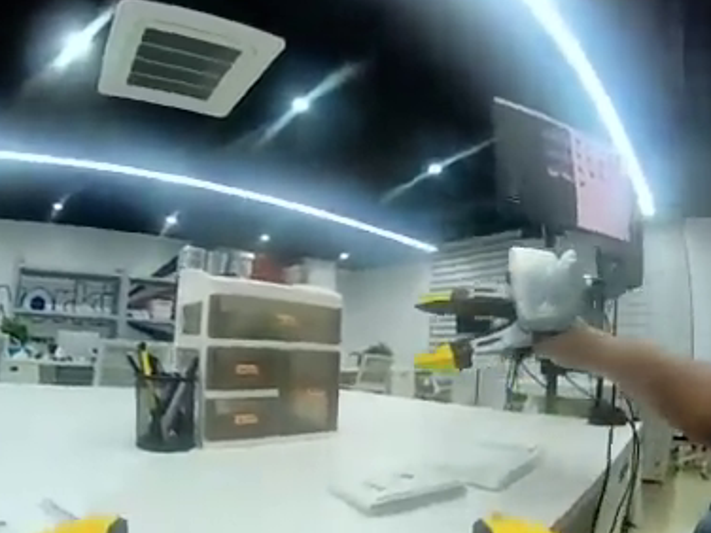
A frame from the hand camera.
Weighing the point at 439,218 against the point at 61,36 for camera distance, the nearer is the point at 61,36.
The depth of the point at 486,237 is 18 feet.
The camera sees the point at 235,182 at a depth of 14 feet.
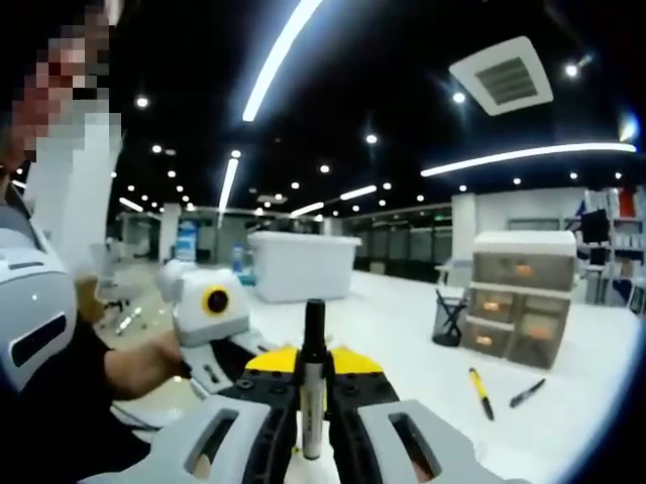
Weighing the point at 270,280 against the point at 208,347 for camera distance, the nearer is the point at 208,347.
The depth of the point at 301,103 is 8 feet.
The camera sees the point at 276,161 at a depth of 14 feet.
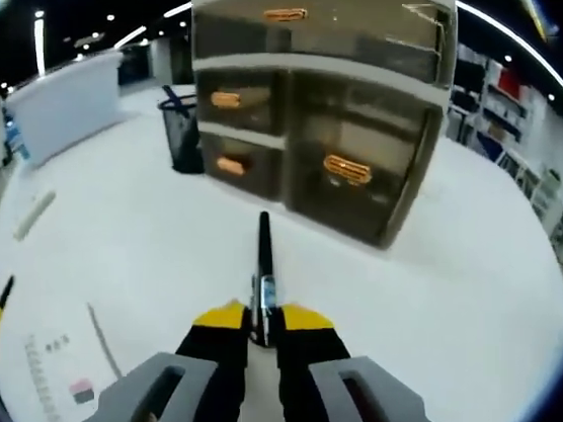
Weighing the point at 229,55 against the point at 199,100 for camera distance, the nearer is the point at 229,55.
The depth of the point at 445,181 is 1 foot.
